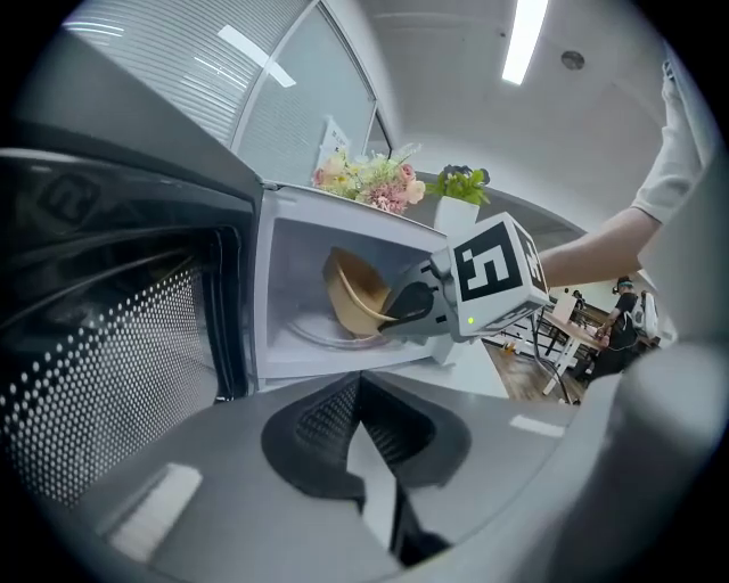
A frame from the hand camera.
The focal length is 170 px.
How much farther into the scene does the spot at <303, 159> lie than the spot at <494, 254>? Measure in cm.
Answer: 69.1
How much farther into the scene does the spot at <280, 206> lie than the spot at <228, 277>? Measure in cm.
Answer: 4.0
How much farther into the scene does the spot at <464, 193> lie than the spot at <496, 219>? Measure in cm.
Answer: 14.7
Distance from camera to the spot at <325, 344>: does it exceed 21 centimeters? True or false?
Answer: true
